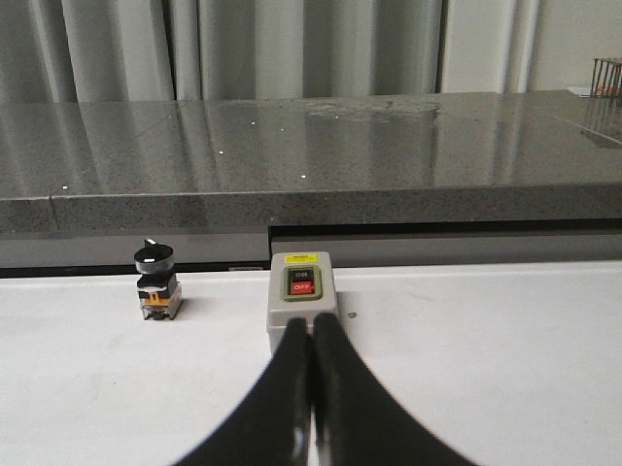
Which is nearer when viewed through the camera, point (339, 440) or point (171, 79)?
point (339, 440)

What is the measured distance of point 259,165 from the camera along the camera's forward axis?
587 millimetres

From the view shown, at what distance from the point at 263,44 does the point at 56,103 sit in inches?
18.15

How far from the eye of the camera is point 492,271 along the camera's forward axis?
1.722ft

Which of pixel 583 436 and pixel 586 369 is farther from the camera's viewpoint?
pixel 586 369

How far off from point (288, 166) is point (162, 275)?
0.699 ft

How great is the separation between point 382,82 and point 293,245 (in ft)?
2.128

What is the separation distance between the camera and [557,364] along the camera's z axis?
0.387m

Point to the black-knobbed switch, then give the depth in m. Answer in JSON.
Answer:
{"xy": [156, 282], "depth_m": 0.436}

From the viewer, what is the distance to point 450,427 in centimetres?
33.1

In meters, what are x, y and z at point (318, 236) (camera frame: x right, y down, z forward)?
(0.012, 0.016, 0.533)

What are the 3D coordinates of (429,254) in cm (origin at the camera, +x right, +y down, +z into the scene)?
(13.7, 3.7, 54.0)

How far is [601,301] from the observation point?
1.535 feet

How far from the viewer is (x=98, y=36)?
3.339 feet

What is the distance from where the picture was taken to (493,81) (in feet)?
3.460

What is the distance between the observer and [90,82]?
1.042 m

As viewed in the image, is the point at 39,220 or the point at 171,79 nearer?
the point at 39,220

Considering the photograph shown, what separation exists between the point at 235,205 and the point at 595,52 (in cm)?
95.6
